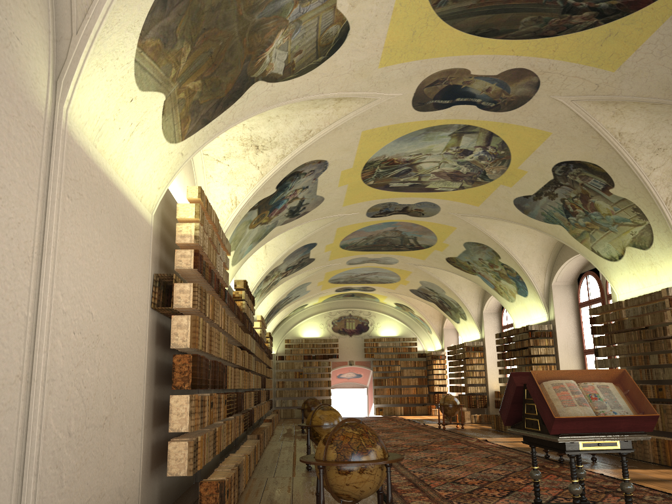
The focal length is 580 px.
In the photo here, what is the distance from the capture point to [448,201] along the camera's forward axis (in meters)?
18.1

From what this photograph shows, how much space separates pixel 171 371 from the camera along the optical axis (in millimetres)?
9591

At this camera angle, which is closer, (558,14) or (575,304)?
(558,14)

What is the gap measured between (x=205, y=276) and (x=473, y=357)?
2306 cm

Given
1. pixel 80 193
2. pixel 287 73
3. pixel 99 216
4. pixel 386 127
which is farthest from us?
pixel 386 127

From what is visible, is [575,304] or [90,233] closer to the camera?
[90,233]

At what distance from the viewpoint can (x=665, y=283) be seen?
1434cm

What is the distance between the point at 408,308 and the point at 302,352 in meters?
7.22

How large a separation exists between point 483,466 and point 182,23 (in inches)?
428

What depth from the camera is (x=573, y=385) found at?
712 cm

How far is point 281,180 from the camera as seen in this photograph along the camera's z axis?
13023 mm

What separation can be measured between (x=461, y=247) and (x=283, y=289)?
9.12 metres

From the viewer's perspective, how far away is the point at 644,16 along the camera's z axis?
892 cm

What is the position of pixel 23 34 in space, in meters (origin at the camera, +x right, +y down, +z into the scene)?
(-2.37, -1.73, 4.40)

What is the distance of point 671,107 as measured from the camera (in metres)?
11.0

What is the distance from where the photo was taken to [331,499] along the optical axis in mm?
9676

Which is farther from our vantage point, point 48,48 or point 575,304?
point 575,304

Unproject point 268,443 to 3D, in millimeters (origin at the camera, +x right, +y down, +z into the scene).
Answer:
(-2255, 6045, 19508)

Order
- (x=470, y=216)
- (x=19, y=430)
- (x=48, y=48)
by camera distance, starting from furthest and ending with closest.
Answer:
(x=470, y=216) → (x=48, y=48) → (x=19, y=430)

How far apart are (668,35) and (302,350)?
1176 inches

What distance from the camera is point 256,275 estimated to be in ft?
66.1

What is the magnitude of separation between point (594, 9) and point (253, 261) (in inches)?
530

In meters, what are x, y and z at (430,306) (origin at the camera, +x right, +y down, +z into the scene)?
(5.74, 2.59, 35.48)
